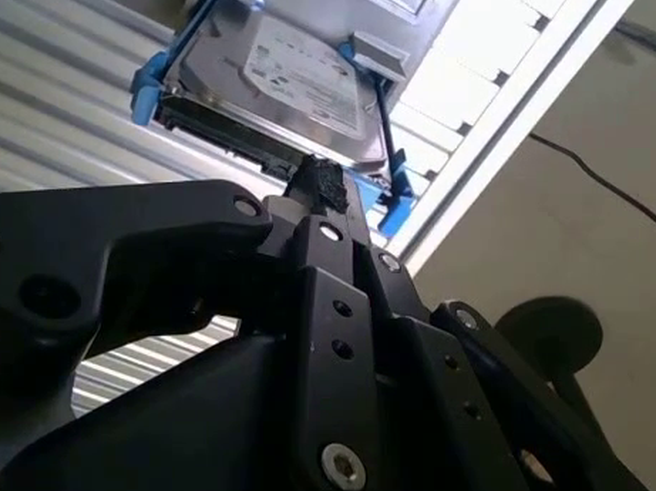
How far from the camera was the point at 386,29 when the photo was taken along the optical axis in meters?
0.332

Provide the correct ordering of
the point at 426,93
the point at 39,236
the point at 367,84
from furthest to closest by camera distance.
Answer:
1. the point at 426,93
2. the point at 367,84
3. the point at 39,236

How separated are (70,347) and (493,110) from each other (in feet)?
1.158

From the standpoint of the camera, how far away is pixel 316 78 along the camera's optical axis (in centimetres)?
27.2

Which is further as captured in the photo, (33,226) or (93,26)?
(93,26)

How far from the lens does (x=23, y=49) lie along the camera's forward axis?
0.339 meters

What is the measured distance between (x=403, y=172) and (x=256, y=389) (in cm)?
17.7

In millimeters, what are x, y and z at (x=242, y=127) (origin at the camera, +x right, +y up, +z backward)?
(-32, 45, -210)

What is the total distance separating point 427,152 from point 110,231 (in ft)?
1.079

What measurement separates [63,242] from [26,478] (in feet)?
0.108

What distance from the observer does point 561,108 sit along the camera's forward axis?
1.234 metres

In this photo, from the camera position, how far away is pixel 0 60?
342 mm

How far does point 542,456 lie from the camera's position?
0.096m

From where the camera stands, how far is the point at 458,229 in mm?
1408

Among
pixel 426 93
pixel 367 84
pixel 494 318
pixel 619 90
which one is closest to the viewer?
pixel 367 84

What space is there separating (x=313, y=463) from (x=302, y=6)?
0.308 metres

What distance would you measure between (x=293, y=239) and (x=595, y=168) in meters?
1.373

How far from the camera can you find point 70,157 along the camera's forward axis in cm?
38.2

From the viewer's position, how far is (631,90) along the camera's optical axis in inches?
47.91

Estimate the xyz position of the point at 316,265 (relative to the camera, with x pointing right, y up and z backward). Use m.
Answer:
(-0.002, -0.004, -0.103)

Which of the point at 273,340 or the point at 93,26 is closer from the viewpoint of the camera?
the point at 273,340

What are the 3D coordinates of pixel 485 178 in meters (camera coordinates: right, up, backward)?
(0.111, 0.047, -0.398)

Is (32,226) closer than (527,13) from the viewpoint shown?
Yes
